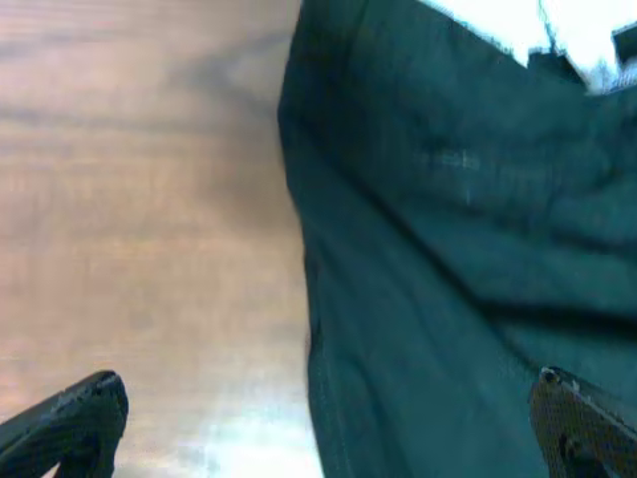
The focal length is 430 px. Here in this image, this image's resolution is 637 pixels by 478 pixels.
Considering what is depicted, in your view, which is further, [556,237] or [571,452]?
[556,237]

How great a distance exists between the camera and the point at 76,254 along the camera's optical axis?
0.899ft

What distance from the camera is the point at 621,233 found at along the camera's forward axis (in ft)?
0.933

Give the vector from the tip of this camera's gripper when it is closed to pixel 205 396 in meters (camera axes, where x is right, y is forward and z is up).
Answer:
(-0.071, 0.168, -0.062)

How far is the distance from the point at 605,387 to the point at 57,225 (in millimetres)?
365

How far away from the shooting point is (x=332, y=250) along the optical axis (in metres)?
0.277

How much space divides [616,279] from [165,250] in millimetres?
297

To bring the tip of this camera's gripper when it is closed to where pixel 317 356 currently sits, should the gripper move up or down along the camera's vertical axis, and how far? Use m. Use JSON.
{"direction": "down", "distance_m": 0.039}

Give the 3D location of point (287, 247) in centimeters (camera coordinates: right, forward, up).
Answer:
(-2.0, 27.8, -0.6)

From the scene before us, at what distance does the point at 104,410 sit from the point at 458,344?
0.229m

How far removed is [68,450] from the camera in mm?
76

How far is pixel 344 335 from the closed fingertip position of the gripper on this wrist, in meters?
0.178

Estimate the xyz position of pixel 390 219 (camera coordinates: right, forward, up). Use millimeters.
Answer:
(47, 281, 13)

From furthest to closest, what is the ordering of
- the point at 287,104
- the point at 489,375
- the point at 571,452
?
the point at 287,104 > the point at 489,375 > the point at 571,452

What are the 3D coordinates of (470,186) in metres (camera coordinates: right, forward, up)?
(0.102, 0.286, 0.035)

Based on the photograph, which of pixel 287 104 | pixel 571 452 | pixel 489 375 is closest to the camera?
pixel 571 452

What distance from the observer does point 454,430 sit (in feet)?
0.866

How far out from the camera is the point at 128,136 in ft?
0.937

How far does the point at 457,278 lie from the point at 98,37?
0.950ft

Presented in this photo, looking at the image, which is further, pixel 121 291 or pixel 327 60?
pixel 327 60

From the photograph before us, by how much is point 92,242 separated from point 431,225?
8.58 inches

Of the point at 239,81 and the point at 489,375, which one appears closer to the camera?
the point at 489,375

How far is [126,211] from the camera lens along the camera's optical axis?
27.9 cm

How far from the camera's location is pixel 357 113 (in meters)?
0.290

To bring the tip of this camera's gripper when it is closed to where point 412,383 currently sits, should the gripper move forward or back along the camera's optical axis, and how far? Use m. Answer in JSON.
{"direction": "forward", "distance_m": 0.172}

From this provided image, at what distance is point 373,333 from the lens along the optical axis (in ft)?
0.889
